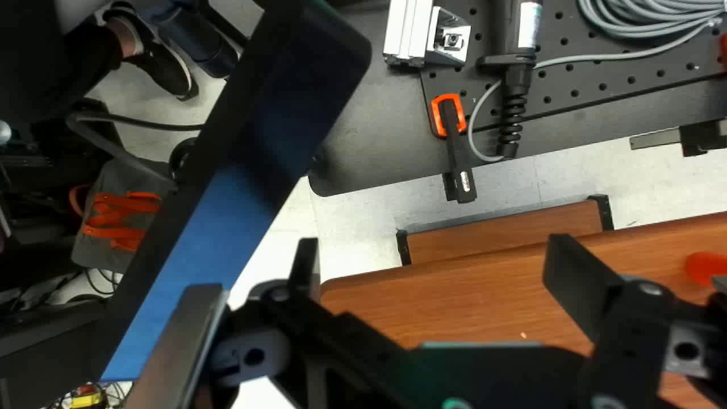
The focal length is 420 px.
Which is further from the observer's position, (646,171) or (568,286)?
(646,171)

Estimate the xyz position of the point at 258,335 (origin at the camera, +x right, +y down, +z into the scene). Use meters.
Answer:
(-0.028, 0.034, 0.110)

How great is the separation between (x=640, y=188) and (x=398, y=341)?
3.238 ft

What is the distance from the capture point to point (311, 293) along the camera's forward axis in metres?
0.129

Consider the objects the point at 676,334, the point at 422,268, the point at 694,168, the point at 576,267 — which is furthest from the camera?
the point at 694,168

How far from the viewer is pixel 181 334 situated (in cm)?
9.7

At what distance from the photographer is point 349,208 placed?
1.216 m

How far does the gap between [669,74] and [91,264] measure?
47.89 inches

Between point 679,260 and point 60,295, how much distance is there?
1760mm

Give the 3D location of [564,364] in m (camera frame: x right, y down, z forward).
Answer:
(0.043, 0.034, 0.089)

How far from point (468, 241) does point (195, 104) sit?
871mm

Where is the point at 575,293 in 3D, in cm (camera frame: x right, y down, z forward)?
(7.0, 2.9, 13.9)

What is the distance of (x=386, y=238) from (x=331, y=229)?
165 mm

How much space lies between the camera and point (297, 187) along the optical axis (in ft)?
4.054

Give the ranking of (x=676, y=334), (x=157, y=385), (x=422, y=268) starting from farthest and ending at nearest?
1. (x=422, y=268)
2. (x=676, y=334)
3. (x=157, y=385)

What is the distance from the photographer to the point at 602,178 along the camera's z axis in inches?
43.68

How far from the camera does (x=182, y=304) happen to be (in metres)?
0.108

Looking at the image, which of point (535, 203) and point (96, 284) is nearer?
point (535, 203)

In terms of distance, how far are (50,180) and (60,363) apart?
565mm

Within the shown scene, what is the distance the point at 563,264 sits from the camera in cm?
14.7

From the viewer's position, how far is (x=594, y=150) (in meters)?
1.106

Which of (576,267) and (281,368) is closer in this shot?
(281,368)

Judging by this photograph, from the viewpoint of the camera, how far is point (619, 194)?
1.108 metres
